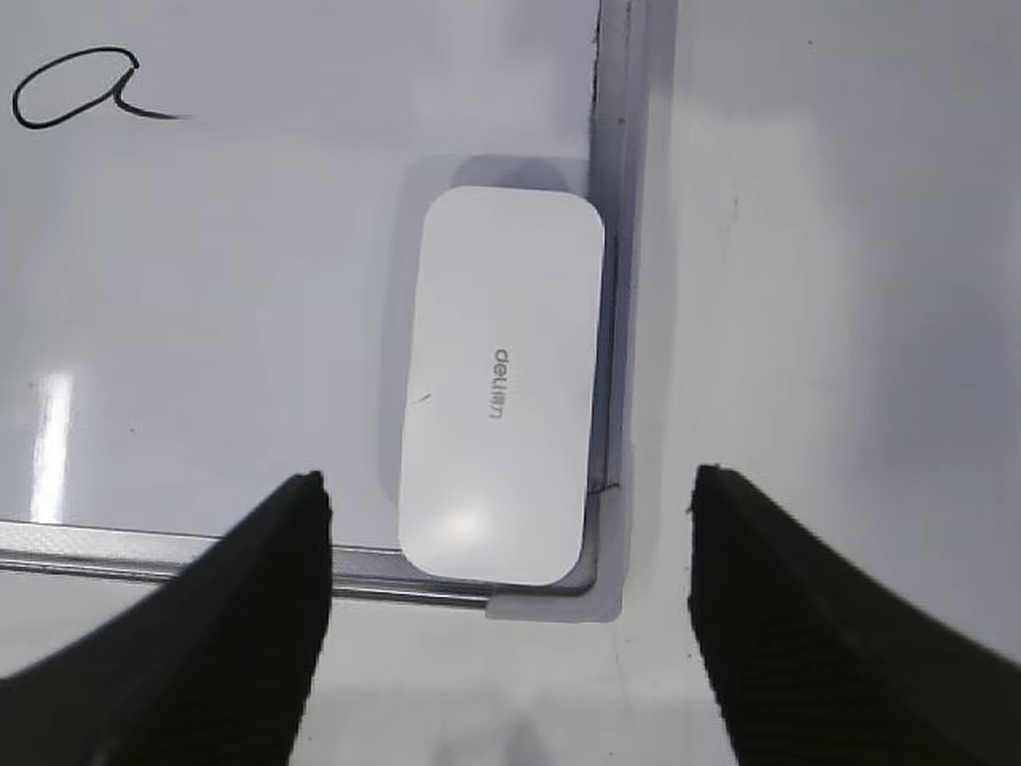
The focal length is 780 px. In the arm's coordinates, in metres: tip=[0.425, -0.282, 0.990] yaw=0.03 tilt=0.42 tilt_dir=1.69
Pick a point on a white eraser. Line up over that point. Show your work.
White eraser: pixel (498, 385)
Where the gripper would land: (516, 428)
Error right in the image ~ -0.007 m
Error up in the image ~ 0.014 m
Image right, in the arm's axes = (cos(yaw), sin(yaw)) = (cos(0.03), sin(0.03)) = (1.000, 0.030)
Image up, in the arm's axes = (-sin(yaw), cos(yaw)) = (-0.030, 1.000)
Move = error right * image right + error up * image up = -0.007 * (1.000, 0.030) + 0.014 * (-0.030, 1.000) = (-0.007, 0.014) m
New position = tip + move = (0.425, -0.282) + (-0.007, 0.014) = (0.418, -0.268) m
Distance to move = sqrt((-0.007)**2 + 0.014**2) = 0.016 m
Lined up before moving (within 0.02 m)? 0.016 < 0.02, so yes
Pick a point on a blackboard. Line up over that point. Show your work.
Blackboard: pixel (241, 319)
Where the gripper would land: (516, 428)
Error right in the image ~ -0.106 m
Error up in the image ~ 0.038 m
Image right, in the arm's axes = (cos(yaw), sin(yaw)) = (cos(0.03), sin(0.03)) = (1.000, 0.030)
Image up, in the arm's axes = (-sin(yaw), cos(yaw)) = (-0.030, 1.000)
Move = error right * image right + error up * image up = -0.106 * (1.000, 0.030) + 0.038 * (-0.030, 1.000) = (-0.107, 0.035) m
New position = tip + move = (0.425, -0.282) + (-0.107, 0.035) = (0.318, -0.247) m
Distance to move = sqrt((-0.107)**2 + 0.035**2) = 0.113 m
Lined up before moving (within 0.02 m)? 0.113 >= 0.02, so no
